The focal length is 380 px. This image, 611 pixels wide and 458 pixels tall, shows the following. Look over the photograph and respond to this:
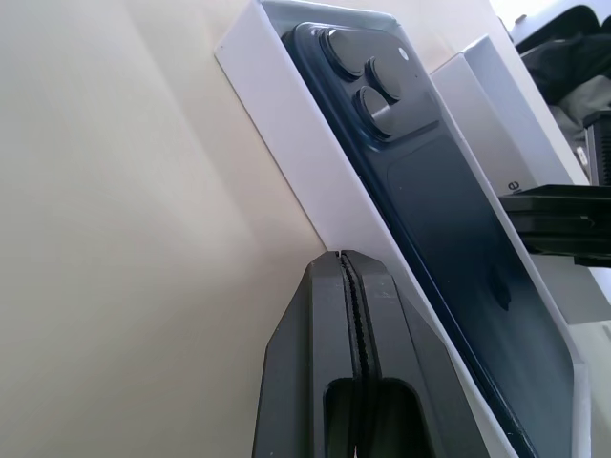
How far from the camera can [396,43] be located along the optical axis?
0.136 meters

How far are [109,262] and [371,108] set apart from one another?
7.5cm

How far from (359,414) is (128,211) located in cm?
6.1

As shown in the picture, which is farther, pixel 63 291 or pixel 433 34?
pixel 433 34

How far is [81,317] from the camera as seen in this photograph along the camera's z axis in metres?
0.069

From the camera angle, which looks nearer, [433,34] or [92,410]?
[92,410]

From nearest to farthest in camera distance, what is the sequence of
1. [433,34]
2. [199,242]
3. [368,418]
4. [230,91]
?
[368,418] → [199,242] → [230,91] → [433,34]

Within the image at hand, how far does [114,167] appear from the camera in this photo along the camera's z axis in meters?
0.081

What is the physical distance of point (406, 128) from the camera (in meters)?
0.115

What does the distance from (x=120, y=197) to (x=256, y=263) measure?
0.113 feet

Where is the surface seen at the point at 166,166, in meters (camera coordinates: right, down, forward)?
(-0.033, -0.015, 0.090)

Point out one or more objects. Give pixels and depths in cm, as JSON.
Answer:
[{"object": "white box", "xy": [285, 123], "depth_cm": 10.1}]

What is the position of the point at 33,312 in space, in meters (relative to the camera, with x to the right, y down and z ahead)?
(-0.047, 0.014, 0.065)

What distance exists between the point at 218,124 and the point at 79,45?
3.6 centimetres

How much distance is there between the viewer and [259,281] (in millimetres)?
94

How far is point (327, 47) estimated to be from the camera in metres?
0.099

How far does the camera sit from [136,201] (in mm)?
81

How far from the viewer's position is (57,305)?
0.067m
